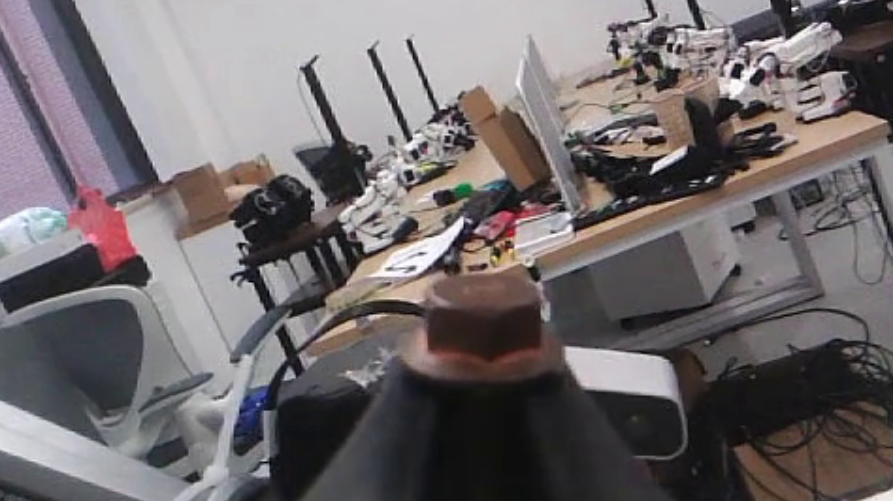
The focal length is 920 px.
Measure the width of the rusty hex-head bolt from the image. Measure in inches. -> 0.5 inches
